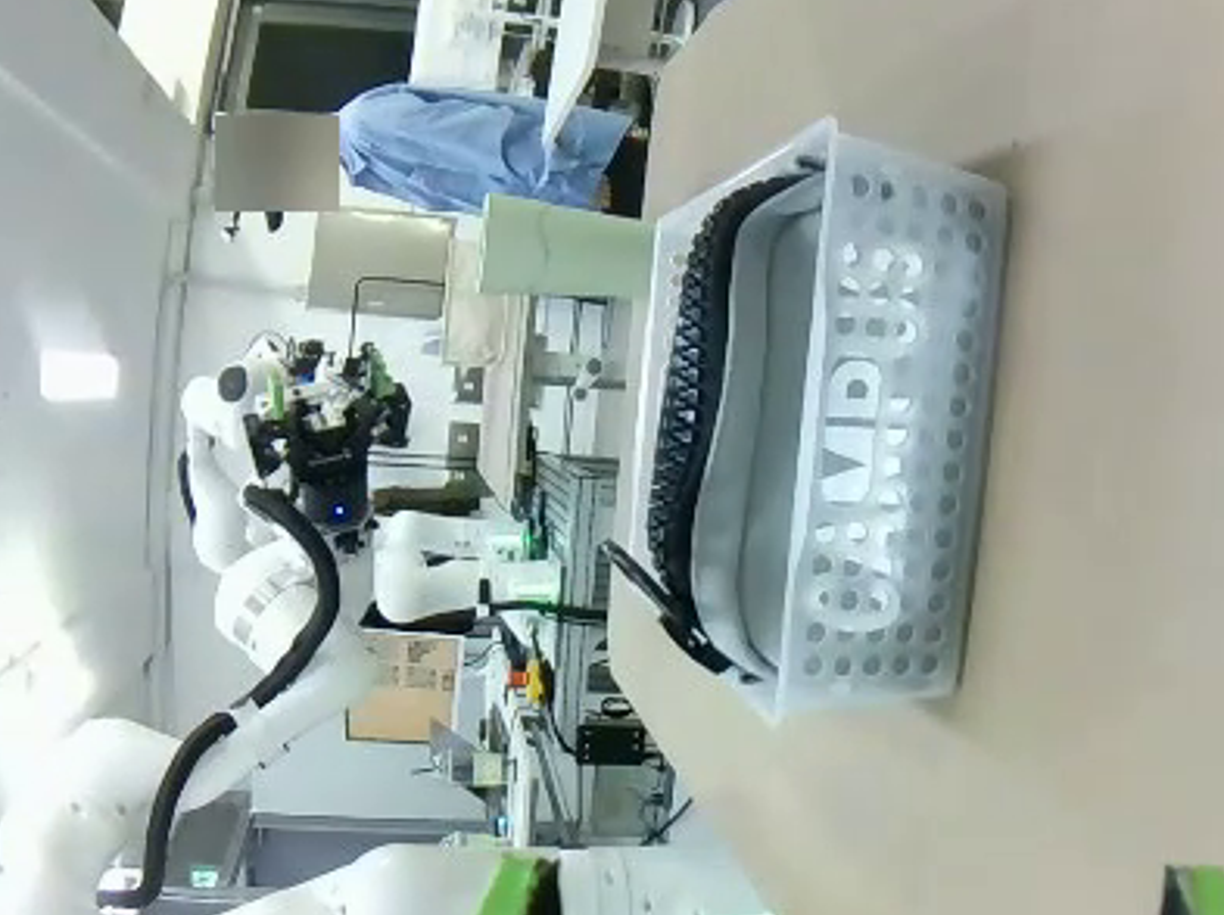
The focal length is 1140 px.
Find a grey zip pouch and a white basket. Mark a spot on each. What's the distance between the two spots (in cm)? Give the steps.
Grey zip pouch: pixel (752, 390), depth: about 41.4 cm
White basket: pixel (920, 194), depth: about 38.1 cm
Difference in the image plane: about 8.8 cm
Depth difference = 41.4 - 38.1 = 3.3 cm
Distance = sqrt(difference in the image plane^2 + depth difference^2) = sqrt(8.8^2 + 3.3^2) = 9.4 cm
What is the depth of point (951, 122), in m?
0.481
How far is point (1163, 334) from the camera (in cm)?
32.3
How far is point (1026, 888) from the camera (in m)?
0.414
